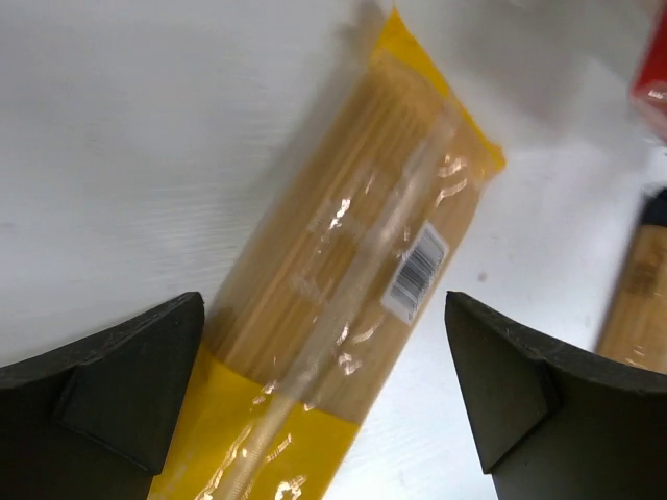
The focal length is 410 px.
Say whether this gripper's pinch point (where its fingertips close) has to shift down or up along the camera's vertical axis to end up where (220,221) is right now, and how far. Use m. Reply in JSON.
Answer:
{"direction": "up", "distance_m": 0.029}

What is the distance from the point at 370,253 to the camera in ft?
0.558

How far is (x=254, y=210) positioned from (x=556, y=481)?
0.409 ft

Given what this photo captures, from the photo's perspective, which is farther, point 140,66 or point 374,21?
point 374,21

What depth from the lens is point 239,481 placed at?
0.151 m

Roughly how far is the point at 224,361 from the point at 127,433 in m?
0.049

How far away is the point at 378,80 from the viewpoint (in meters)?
0.167

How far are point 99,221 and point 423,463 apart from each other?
0.195 metres

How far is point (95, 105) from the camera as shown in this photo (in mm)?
129

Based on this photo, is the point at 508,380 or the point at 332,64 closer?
the point at 508,380

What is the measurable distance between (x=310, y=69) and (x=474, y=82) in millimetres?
88

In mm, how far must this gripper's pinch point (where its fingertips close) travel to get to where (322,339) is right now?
23

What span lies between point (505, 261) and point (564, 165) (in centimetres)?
7.1

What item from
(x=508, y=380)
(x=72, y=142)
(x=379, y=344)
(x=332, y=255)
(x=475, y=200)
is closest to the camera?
(x=508, y=380)

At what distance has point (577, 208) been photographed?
251mm

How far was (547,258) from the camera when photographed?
245mm

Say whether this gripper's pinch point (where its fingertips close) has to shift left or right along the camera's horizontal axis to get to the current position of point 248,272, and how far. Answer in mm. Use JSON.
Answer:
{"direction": "left", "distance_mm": 28}

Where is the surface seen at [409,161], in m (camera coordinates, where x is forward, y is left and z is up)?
(0.173, -0.031, 0.040)

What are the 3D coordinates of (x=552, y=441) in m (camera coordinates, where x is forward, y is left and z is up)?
(0.075, -0.040, -0.034)

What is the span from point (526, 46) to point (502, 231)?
0.322 feet

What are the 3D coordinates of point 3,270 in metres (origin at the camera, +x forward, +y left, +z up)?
(0.124, 0.102, -0.004)

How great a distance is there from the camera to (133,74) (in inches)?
5.23

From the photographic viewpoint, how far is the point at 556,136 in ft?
0.765

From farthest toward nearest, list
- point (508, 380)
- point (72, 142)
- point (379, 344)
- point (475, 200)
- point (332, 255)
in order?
point (475, 200) → point (379, 344) → point (332, 255) → point (72, 142) → point (508, 380)

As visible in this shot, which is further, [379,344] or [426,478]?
[426,478]

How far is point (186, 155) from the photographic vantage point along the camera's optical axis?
0.471ft

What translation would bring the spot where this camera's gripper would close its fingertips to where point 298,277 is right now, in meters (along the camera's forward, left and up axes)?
(0.006, 0.009, 0.008)
